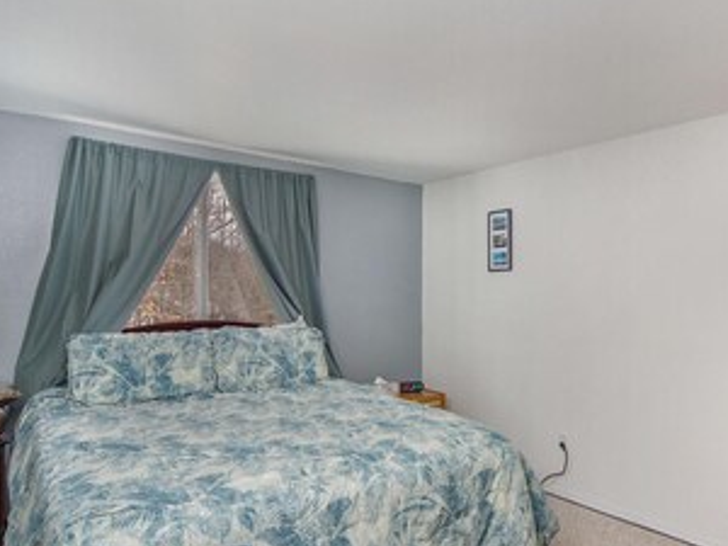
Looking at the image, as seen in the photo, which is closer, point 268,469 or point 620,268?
point 268,469

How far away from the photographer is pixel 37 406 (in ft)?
11.6

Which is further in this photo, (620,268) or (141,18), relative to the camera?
(620,268)

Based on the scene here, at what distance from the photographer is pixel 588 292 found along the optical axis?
3.51 metres

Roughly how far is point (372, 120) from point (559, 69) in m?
1.25

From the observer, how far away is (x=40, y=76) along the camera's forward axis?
322 cm

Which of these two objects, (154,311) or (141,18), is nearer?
(141,18)

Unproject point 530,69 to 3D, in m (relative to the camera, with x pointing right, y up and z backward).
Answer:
(0.75, 0.90, -2.45)

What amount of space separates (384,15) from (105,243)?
102 inches

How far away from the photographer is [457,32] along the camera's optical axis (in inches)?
86.3

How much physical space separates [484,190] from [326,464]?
281cm

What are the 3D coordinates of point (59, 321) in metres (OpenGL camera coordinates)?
(-1.63, -0.29, -3.94)

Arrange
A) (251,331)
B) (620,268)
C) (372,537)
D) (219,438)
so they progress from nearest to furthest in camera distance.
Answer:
1. (372,537)
2. (219,438)
3. (620,268)
4. (251,331)

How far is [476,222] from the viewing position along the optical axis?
4.55 m

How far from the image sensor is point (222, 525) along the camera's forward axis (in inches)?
79.7

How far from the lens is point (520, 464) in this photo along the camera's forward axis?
8.54 ft

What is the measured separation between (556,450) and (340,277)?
7.11ft

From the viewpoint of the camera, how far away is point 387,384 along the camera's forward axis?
4.40 metres

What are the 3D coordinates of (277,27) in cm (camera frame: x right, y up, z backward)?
(-27, 92, -236)

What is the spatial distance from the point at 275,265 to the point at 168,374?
111 centimetres

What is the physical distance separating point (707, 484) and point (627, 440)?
0.56 m

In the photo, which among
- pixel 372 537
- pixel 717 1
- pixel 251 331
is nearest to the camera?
pixel 717 1

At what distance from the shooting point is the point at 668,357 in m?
2.96
